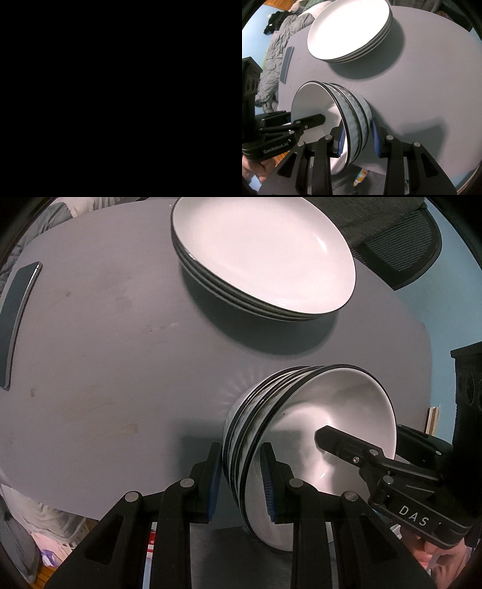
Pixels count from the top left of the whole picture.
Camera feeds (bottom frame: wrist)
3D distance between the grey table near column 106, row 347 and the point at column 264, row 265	16cm
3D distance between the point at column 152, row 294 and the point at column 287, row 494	17cm
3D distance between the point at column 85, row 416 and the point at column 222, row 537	19cm
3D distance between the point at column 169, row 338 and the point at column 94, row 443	11cm
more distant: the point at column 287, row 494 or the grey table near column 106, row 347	the grey table near column 106, row 347
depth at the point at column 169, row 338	14cm
